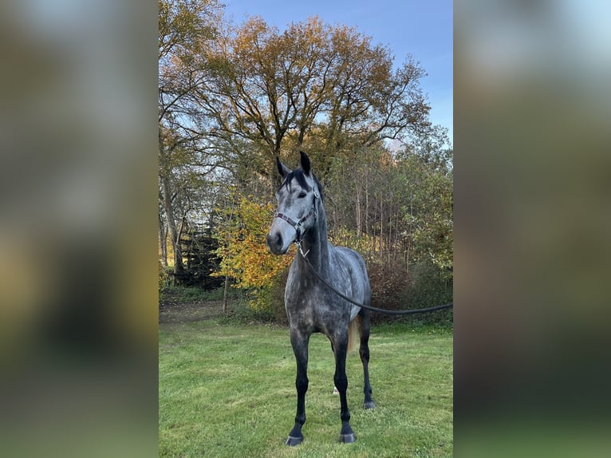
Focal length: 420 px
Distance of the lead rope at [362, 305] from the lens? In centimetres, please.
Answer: About 281.5 centimetres
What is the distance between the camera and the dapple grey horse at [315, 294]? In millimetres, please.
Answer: About 3141 millimetres
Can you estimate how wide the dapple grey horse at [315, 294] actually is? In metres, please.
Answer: About 0.636 metres
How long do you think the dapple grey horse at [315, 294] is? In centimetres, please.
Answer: About 218.1 centimetres
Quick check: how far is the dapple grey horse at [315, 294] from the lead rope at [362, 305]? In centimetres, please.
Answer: About 44.6 centimetres
